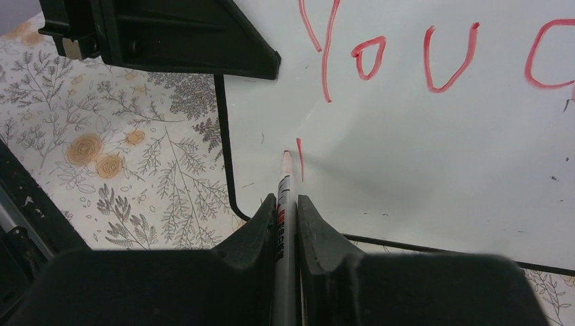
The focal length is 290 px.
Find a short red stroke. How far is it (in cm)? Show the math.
Pixel: (378, 41)
Edge pixels: (366, 41), (377, 71)
Size in pixels = sqrt((377 - 366)**2 + (71 - 41)**2) = 32 px
Physical size ~ 1.7 cm
Distance = focal length * physical size / size in pixels = 290 * 1.7 / 32 = 15.4 cm
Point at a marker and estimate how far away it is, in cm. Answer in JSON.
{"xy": [288, 303], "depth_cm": 8.8}
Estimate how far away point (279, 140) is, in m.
0.198
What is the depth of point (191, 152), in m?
0.304
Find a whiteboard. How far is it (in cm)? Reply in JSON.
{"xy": [440, 169], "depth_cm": 18.9}
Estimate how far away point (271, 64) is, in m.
0.161
